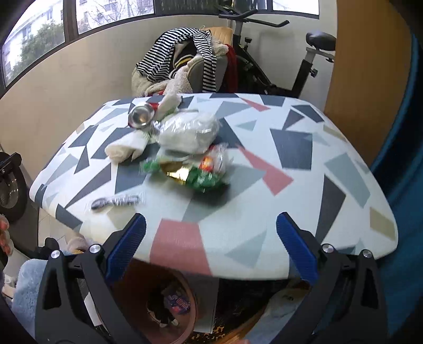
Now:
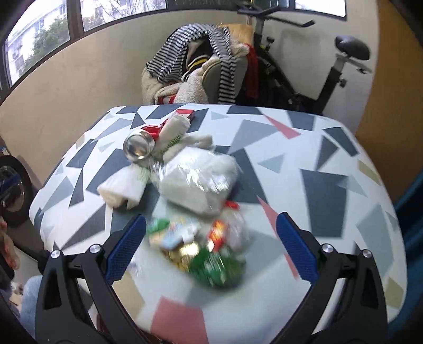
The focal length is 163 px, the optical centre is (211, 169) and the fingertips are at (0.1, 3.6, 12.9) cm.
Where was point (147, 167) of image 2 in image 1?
[148, 132]
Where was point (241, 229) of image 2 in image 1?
[224, 158]
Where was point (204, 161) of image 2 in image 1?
[193, 117]
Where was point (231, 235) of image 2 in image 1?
[216, 164]
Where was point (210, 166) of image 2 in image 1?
[198, 119]
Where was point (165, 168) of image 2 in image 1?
[164, 125]
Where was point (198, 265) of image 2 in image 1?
[192, 180]
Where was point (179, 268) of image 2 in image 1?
[178, 182]
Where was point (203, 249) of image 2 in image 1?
[196, 168]
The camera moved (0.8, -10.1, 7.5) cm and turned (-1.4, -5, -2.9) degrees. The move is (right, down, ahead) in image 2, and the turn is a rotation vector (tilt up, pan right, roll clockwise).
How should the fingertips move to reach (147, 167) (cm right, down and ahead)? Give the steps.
In image 1: (148, 132)
Lens distortion: too large to triangulate
Depth ≈ 29.6 cm
Right of the camera ≈ -12.2 cm
Down from the camera ≈ -0.4 cm
From the fingertips = (right, down, depth) - fingertips = (-12.2, -0.4, 29.6) - (0.1, 3.6, 12.9) = (-12.3, -4.0, 16.7) cm
Between the fingers? no
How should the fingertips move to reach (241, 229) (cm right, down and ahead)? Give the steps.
In image 1: (224, 158)
Lens distortion: small
Without the rotation = (224, 158) rotated by (1.4, 5, 2.9) degrees = (239, 155)
Disparity in y = 155 - 229 = -74 px
Pixels from centre = 155 - 169 = -14 px
Depth = (focal length × move down - pixels from centre × move ahead) / disparity = (163 × (-10.1) - (-14) × 7.5) / (-74) = (-1646.3 - (-105)) / (-74) = -1541.3 / (-74) = 20.8 cm
Right of the camera ≈ 4.0 cm
Down from the camera ≈ 8.1 cm
From the fingertips = (right, down, depth) - fingertips = (4.0, 8.1, 20.8) - (0.1, 3.6, 12.9) = (3.9, 4.5, 7.9) cm
Between the fingers? no
